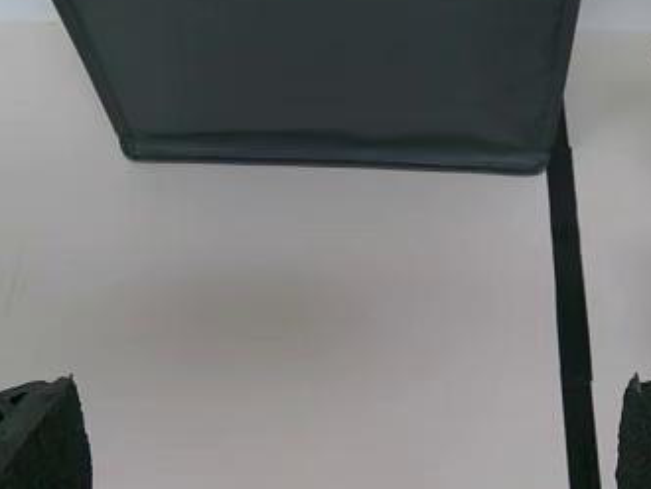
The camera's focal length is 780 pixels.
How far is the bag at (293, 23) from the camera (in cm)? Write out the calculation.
Physical span ~ 28.3 cm
Edge pixels: (64, 23), (575, 23)
Span in pixels = 575 - 64 = 511 px
Depth = focal length * physical span / span in pixels = 780 * 28.3 / 511 = 43.2 cm
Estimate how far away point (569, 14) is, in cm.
41.9
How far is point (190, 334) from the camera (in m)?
0.48
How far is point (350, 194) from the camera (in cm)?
52.5
